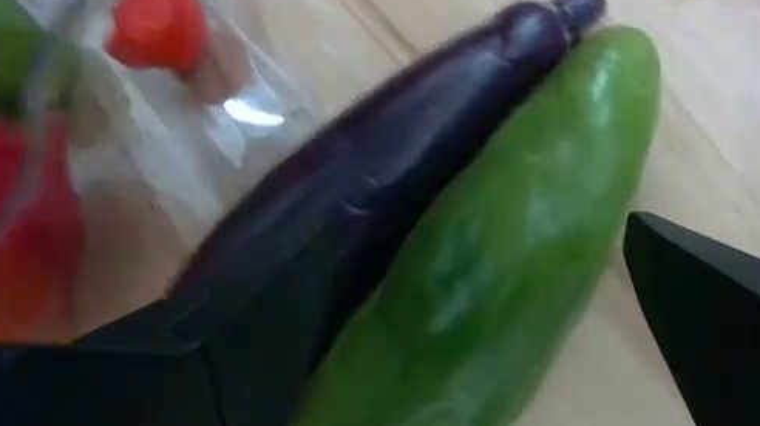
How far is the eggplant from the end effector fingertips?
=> Distance from the fingertips to the eggplant: 38 mm.
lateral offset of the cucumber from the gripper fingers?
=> Taken left-right from the claw, the cucumber is located 5 mm right.
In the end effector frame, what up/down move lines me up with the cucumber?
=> The TCP, moving up or down in the tool frame to center on the cucumber, needs to go 7 mm down.
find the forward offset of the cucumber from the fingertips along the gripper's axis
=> The forward offset of the cucumber from the gripper's fingertips along the gripper's axis is 6 mm.
